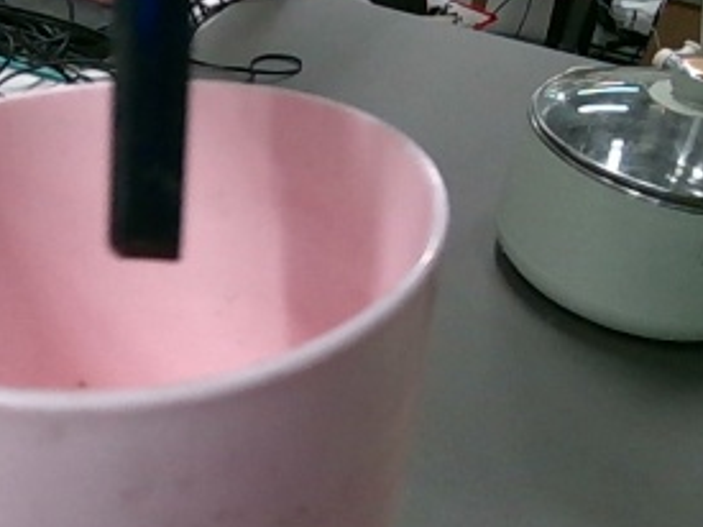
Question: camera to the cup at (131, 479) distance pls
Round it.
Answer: 8 centimeters

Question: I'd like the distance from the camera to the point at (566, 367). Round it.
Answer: 79 centimeters

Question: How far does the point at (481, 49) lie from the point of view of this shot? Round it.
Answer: 127 centimeters

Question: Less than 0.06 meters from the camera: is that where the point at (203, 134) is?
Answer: no

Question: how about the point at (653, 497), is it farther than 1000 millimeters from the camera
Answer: no

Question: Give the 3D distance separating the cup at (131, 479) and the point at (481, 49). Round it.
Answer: 124 centimeters

